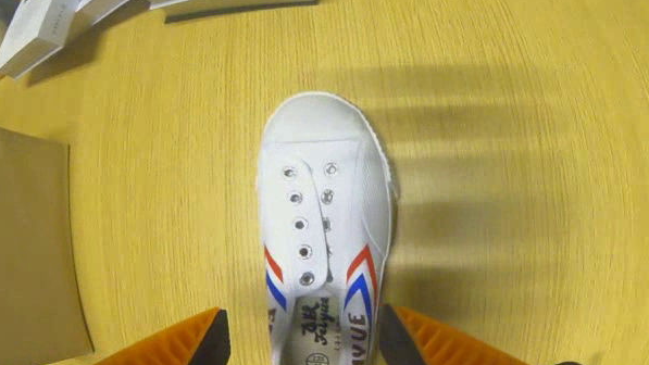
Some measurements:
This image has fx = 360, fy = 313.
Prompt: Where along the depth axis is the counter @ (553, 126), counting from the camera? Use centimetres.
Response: 24.2

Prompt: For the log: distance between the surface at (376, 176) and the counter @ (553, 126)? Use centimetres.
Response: 16.2

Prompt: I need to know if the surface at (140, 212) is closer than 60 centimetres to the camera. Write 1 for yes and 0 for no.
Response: 1

